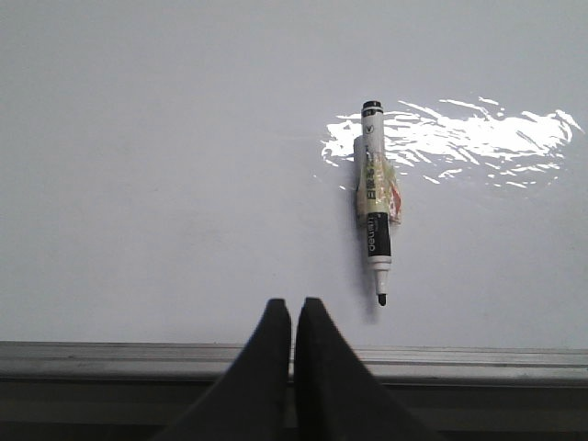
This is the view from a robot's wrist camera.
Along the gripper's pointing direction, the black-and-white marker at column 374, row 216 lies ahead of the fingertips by 16 cm.
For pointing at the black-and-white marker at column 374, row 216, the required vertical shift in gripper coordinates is down.
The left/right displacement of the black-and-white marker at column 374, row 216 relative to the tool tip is 5 cm to the right.
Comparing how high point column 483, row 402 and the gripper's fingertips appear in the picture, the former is lower.
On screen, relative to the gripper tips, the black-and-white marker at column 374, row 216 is higher.
